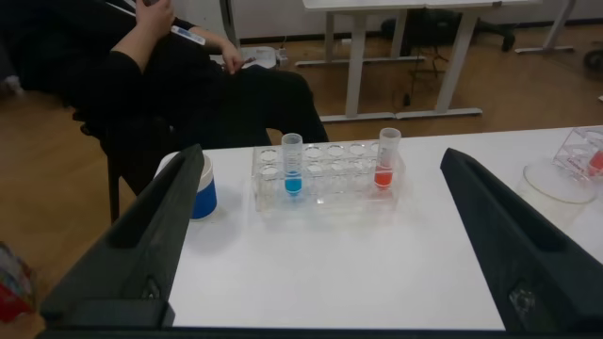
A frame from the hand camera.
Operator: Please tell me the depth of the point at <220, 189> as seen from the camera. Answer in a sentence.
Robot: Looking through the camera, the point at <220, 189> is about 54 cm away.
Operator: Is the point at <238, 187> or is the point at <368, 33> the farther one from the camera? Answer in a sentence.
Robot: In terms of distance to the camera, between the point at <238, 187> and the point at <368, 33> the larger belongs to the point at <368, 33>.
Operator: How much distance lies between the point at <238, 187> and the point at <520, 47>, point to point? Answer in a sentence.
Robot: Measured point to point, the point at <238, 187> and the point at <520, 47> are 350 cm apart.
